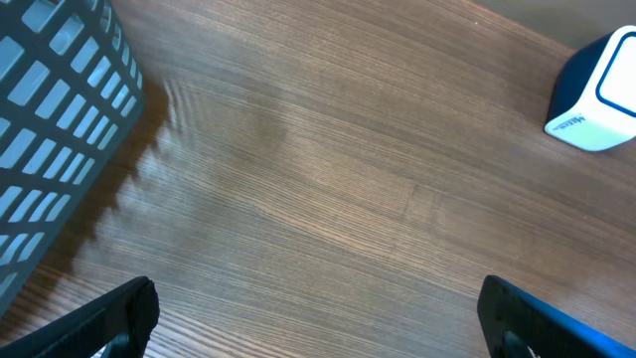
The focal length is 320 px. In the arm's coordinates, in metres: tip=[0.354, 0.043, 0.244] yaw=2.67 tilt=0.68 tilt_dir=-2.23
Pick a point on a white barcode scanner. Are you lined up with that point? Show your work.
White barcode scanner: at (592, 107)
Where the gripper would land if lowered straight down: (279, 259)
Gap right in the image ≈ 0.352 m
Gap up in the image ≈ 0.175 m
Image right, in the arm's axes = (cos(yaw), sin(yaw)) = (cos(2.67), sin(2.67)) = (-0.891, 0.454)
Image up, in the arm's axes = (-sin(yaw), cos(yaw)) = (-0.454, -0.891)
Move = gap right × image right + gap up × image up = 0.352 × (-0.891, 0.454) + 0.175 × (-0.454, -0.891) = (-0.393, 0.004) m
New position = tip + move = (0.354, 0.043) + (-0.393, 0.004) = (-0.039, 0.047) m
Distance to move = √((-0.393)² + 0.004²) = 0.393 m
Lined up (within 0.02 m)? 0.393 ≥ 0.02, so no
